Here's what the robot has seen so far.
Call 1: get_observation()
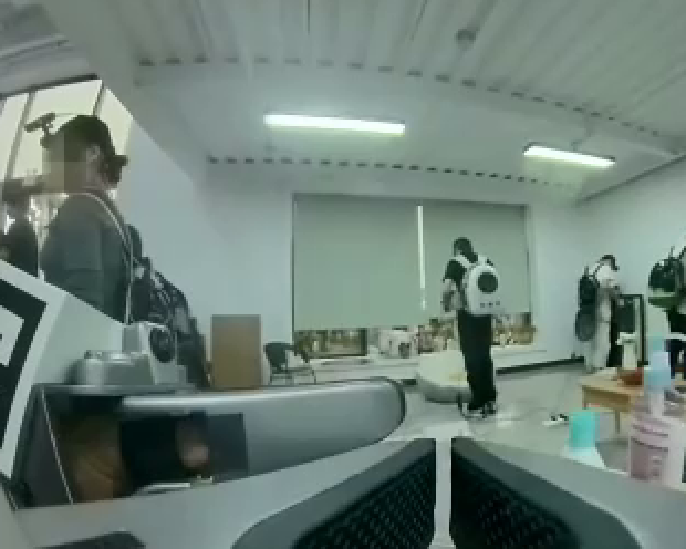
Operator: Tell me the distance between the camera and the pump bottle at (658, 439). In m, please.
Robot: about 0.19 meters
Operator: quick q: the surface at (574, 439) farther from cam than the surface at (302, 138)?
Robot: no
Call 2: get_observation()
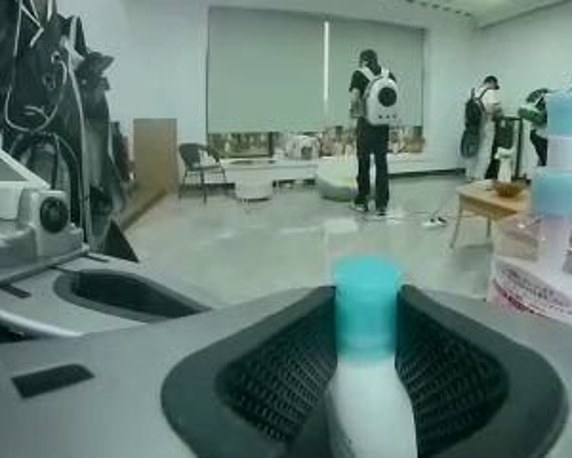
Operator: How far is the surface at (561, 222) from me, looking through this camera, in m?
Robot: about 0.08 meters
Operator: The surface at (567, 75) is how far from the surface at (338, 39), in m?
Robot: about 3.26 meters
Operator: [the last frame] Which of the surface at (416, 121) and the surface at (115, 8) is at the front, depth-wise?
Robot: the surface at (115, 8)
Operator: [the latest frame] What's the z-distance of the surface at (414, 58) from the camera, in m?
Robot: about 3.61 meters
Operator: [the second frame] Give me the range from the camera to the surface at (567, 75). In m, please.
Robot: about 2.08 meters
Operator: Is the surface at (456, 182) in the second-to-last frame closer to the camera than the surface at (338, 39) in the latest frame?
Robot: no
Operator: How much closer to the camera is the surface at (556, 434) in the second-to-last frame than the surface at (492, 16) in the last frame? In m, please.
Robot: 0.87 meters
